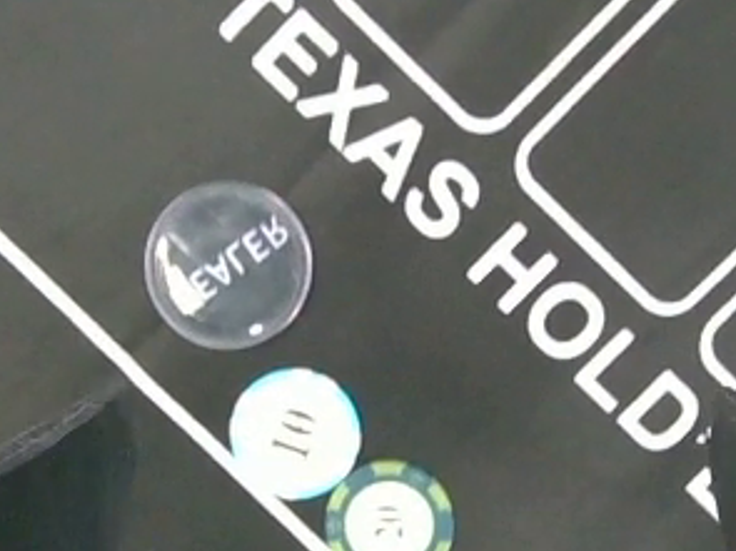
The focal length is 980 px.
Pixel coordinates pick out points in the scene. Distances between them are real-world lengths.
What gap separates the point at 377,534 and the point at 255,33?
0.516 feet

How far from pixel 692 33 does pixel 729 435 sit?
181 millimetres

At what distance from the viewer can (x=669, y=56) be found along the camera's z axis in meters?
0.284

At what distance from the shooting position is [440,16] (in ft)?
0.957

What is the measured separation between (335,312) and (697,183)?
11.6 centimetres

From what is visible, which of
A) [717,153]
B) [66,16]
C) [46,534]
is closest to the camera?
[46,534]

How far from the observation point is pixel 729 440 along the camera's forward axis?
136mm

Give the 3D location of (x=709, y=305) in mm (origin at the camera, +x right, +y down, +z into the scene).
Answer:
(103, 9, 288)

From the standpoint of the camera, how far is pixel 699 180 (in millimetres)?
286

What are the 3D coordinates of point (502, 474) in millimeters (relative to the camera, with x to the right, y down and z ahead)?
(42, 61, 298)

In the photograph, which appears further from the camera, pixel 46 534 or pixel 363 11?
pixel 363 11

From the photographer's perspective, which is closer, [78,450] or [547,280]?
[78,450]

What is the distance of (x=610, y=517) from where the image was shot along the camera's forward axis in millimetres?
295

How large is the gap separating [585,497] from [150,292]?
14.7 centimetres

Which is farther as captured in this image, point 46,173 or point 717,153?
point 46,173

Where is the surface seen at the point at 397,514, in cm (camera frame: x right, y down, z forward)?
(1.0, 7.4, 30.2)

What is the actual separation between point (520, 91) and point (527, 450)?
0.357ft

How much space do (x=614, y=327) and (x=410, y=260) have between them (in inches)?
2.57

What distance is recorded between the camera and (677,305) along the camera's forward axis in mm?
289

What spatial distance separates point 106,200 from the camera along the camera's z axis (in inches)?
12.11

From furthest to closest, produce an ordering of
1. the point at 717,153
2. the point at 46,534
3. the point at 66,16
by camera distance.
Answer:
the point at 66,16 → the point at 717,153 → the point at 46,534

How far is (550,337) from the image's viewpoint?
294mm

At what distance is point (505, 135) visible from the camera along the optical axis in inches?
11.48
